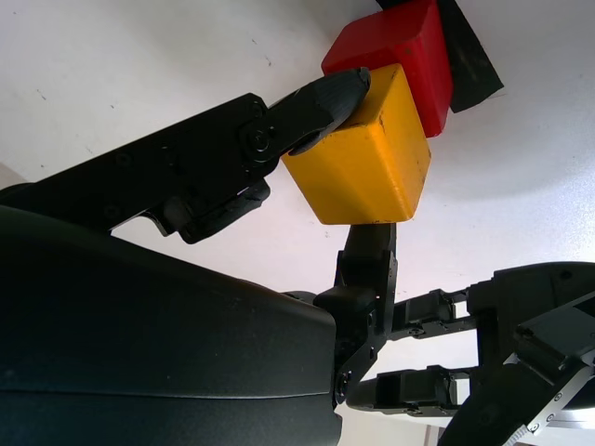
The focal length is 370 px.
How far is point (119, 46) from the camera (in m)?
0.27
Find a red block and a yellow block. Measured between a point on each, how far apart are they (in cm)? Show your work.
Red block: at (402, 34), depth ≈ 14.9 cm
Yellow block: at (363, 176), depth ≈ 13.4 cm
Gap in the image plane ≈ 6.3 cm
Depth gap = 14.9 - 13.4 = 1.5 cm
Total distance = sqrt(gap in the image plane^2 + depth gap^2) = sqrt(6.3^2 + 1.5^2) = 6.5 cm
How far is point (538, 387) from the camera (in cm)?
12.3
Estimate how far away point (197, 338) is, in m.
0.06
